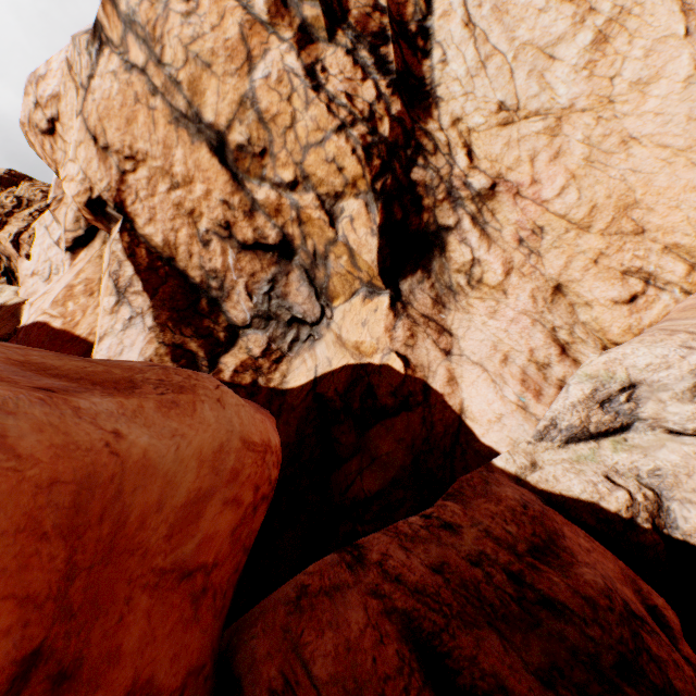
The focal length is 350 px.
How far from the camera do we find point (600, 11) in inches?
495

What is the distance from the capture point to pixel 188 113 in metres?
13.1

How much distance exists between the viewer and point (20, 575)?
231 cm

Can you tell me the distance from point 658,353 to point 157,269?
1742 centimetres

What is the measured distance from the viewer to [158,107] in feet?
43.9

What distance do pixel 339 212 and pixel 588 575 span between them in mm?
11979

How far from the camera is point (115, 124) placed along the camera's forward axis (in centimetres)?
1414

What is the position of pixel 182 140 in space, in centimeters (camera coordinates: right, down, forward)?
(-649, -811, 1362)

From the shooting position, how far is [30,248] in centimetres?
3397

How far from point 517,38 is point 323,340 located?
1363 centimetres

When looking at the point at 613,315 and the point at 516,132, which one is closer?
the point at 613,315

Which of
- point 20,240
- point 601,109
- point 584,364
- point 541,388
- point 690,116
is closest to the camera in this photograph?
point 584,364

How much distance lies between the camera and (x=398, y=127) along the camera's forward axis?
1232cm

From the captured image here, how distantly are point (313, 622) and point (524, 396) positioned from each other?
809 cm

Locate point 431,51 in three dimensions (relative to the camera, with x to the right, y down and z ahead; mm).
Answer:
(3211, -11436, 13430)

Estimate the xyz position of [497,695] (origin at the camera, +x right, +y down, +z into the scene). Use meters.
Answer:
(1.82, 4.24, 4.24)

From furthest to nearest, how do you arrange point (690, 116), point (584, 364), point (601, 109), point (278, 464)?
point (601, 109)
point (690, 116)
point (584, 364)
point (278, 464)

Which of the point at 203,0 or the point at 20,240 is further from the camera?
the point at 20,240

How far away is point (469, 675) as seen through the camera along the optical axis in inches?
173

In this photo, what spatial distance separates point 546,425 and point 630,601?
3.90 m

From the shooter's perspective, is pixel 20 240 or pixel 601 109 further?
pixel 20 240

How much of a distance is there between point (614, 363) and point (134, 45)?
19139 mm

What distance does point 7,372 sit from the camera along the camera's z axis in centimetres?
361
